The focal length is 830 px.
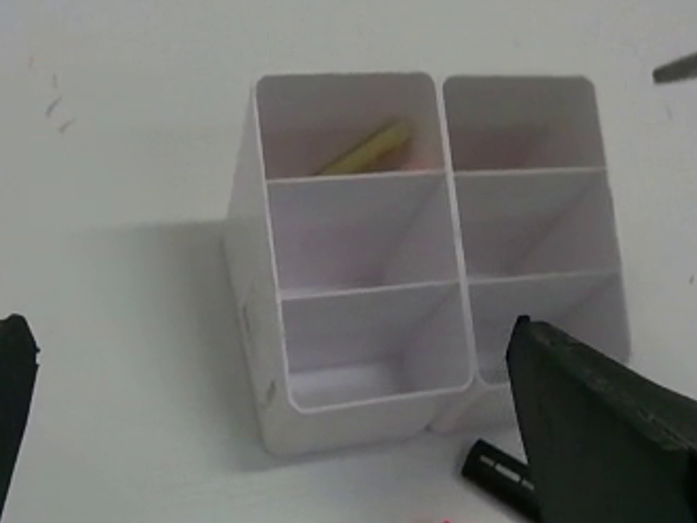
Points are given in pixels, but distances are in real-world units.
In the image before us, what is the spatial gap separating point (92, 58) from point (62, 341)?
0.20m

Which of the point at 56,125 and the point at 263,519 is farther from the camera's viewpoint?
the point at 56,125

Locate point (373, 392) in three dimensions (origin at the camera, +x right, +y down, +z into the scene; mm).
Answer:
(13, 72, 462)

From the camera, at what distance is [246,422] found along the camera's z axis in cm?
43.8

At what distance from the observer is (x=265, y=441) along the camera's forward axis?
0.43m

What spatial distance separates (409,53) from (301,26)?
8.3 centimetres

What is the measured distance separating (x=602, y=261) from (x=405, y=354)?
118mm

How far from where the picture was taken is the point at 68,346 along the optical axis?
432mm

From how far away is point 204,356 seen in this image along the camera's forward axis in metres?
0.45

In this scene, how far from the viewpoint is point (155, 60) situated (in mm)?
548

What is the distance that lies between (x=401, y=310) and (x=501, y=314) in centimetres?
6.7

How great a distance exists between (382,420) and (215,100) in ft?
0.82

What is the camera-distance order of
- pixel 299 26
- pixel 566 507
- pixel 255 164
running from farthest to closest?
pixel 299 26 > pixel 255 164 > pixel 566 507

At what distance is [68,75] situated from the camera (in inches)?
20.56

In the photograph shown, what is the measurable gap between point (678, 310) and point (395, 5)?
306mm

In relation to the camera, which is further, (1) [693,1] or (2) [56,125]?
(1) [693,1]

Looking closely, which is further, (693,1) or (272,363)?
(693,1)

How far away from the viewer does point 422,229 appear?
1.434ft

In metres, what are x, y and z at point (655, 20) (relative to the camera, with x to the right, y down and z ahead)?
(0.266, -0.210, 0.724)

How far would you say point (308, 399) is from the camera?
1.474 feet

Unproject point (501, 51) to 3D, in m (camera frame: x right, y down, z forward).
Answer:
(0.118, -0.163, 0.646)

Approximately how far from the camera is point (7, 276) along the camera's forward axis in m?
0.44

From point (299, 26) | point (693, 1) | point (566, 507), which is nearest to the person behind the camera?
point (566, 507)
